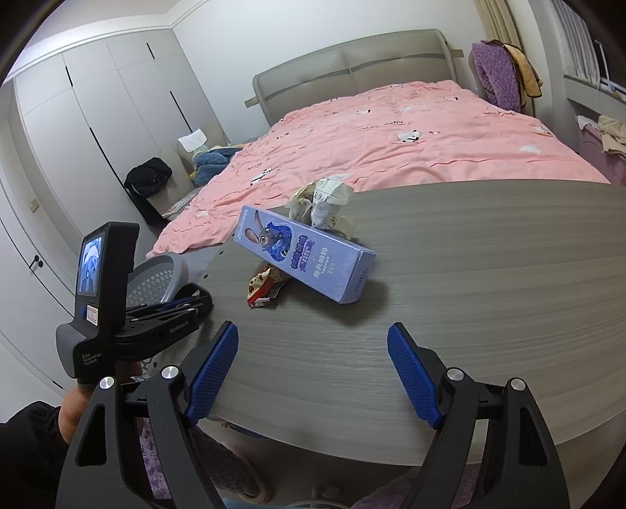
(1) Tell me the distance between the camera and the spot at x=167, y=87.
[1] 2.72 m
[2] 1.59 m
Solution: 2
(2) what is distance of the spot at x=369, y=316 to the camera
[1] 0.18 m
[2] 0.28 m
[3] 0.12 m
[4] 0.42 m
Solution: 1
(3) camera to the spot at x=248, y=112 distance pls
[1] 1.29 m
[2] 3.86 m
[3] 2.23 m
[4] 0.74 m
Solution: 3
